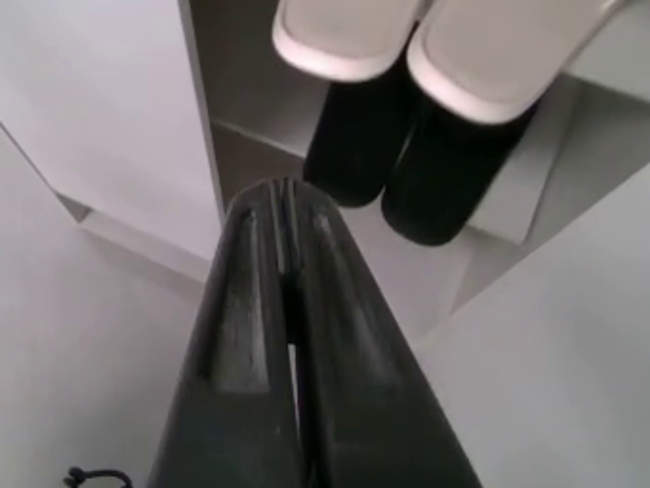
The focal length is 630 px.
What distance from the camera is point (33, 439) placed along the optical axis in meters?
0.904

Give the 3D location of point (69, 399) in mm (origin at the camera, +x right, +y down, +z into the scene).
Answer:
(-397, 241, 920)

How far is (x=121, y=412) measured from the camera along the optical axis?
91.8 centimetres

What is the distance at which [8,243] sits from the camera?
0.970 metres

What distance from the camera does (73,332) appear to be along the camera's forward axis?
0.944m

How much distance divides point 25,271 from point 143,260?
0.199 meters

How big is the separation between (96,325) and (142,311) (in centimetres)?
7.7

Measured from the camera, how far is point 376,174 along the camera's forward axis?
602 mm

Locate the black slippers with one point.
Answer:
[403, 161]

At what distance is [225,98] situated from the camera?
24.88 inches

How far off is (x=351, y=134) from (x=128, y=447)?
0.609 meters

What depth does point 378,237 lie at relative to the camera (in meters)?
0.857

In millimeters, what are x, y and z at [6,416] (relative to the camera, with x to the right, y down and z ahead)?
(-497, 270, 912)

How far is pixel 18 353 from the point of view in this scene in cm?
93.5

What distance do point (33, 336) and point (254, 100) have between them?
580 mm
